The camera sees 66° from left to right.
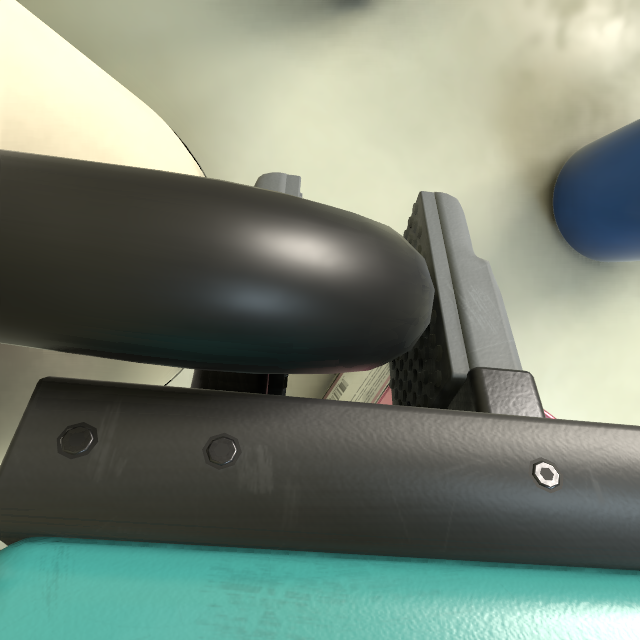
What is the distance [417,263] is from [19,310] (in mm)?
50

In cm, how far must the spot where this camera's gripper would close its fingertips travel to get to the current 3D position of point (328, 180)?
17.3

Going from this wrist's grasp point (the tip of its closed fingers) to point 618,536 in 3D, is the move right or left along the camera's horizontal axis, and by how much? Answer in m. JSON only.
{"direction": "right", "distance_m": 0.031}

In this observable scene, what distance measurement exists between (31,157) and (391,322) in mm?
46

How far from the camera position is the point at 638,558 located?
6.1cm

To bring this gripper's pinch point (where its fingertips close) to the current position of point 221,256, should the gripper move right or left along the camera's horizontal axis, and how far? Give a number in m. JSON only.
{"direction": "left", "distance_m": 0.017}

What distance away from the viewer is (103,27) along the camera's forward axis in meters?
0.272

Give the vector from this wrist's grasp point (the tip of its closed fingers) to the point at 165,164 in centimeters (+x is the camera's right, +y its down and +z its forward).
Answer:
(-5.7, -2.9, 2.8)

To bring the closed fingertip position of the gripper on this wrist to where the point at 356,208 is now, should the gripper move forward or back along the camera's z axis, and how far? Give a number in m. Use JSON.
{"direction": "forward", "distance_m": 0.164}

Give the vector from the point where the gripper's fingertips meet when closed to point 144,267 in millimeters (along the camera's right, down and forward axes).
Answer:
(-25, 15, -80)

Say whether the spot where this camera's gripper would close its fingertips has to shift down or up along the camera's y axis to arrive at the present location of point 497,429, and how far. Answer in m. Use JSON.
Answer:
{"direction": "down", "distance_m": 0.036}

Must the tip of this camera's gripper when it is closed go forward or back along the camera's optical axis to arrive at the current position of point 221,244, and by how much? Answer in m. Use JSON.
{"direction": "back", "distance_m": 0.079}

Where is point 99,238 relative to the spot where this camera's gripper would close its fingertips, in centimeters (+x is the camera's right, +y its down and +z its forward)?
(-2.9, 1.2, -8.0)

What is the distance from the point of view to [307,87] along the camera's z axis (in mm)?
286

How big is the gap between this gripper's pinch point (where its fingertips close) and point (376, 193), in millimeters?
176

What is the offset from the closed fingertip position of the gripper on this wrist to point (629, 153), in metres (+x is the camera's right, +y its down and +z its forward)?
(0.144, -0.061, 0.110)

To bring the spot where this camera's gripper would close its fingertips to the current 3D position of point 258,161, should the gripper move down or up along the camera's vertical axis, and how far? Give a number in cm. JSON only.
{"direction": "up", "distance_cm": 7.1}

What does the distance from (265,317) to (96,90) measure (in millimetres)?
103

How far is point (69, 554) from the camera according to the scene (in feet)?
0.176

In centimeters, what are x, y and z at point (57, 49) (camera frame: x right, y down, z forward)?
(-6.0, -6.1, 11.2)
